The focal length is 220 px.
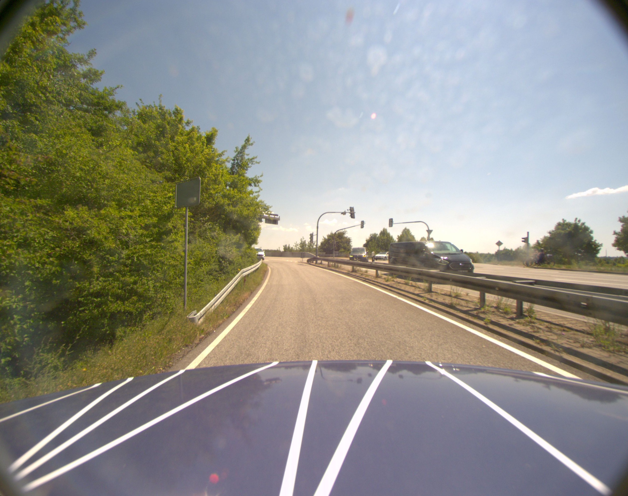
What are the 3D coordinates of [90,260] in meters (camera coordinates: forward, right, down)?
(3.51, -3.57, 0.16)

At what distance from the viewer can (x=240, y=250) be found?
46.6ft

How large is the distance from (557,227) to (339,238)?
39.2 meters

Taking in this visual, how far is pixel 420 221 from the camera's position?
30.1 metres

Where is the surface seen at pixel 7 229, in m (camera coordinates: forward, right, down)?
(2.74, -3.83, -0.26)

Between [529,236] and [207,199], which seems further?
[529,236]

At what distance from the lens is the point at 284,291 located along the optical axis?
8.91 m

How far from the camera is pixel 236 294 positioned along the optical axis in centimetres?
760

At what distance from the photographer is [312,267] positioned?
20.5m

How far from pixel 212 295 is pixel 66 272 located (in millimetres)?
3928

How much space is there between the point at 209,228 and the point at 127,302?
7.02 m

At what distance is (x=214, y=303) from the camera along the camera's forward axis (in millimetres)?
6141

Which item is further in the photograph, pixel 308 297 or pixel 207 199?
pixel 207 199

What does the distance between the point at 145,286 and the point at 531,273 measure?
20.6 m

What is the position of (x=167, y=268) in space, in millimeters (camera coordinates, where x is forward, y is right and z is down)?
(5206, -3482, 419)

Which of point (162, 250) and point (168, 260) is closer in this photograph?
point (162, 250)

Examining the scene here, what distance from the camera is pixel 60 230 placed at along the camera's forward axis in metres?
3.12

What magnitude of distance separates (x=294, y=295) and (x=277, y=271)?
9722mm

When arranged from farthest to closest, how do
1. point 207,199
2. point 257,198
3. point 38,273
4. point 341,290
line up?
point 257,198 > point 207,199 > point 341,290 > point 38,273

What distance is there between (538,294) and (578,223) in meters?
51.3

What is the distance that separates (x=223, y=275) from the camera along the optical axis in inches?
437

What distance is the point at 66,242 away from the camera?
338 centimetres

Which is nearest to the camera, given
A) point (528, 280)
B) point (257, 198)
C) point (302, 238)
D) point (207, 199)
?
point (207, 199)
